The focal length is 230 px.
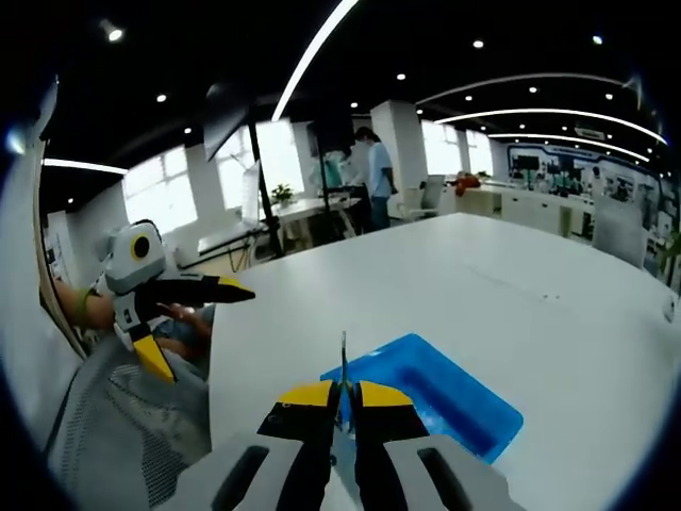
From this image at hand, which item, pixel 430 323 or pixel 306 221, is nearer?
pixel 430 323

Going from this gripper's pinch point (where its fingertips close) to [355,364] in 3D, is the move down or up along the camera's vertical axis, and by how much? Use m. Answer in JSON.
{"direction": "down", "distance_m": 0.035}

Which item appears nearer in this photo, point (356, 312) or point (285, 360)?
point (285, 360)

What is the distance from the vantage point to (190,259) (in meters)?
3.653

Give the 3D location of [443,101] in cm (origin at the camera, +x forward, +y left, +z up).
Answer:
(323.4, -200.6, 341.4)

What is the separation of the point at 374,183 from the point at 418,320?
2.062 metres

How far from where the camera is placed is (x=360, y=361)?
8.77 inches

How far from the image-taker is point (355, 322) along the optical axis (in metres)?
0.372

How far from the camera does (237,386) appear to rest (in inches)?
10.18

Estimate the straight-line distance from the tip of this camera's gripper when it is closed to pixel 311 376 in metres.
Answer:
0.171

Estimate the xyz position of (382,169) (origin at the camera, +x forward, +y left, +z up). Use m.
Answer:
(2.065, -0.391, 1.015)

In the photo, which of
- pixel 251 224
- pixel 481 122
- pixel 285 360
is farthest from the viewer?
pixel 481 122

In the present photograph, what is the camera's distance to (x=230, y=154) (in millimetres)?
3333

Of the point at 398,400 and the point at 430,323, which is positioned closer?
the point at 398,400

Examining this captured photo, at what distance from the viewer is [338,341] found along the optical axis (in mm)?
331

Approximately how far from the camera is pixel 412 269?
52.0 cm

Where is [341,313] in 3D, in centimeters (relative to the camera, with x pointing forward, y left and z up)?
(40.1, 0.4, -7.6)

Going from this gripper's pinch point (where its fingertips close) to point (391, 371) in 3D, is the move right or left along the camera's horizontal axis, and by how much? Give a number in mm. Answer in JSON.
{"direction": "right", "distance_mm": 52}

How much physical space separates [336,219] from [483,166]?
214.45 inches

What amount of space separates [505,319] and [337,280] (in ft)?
1.213

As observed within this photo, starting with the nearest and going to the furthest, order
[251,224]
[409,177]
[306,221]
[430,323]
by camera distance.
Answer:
[430,323] → [251,224] → [306,221] → [409,177]

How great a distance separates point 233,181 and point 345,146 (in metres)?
2.930

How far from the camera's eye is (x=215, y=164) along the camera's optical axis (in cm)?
334.9

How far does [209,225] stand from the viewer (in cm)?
364.3

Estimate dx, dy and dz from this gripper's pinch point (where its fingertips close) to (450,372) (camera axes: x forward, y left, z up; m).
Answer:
(0.064, -0.103, -0.038)

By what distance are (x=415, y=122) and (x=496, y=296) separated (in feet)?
13.851

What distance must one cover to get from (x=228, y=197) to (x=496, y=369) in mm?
4418
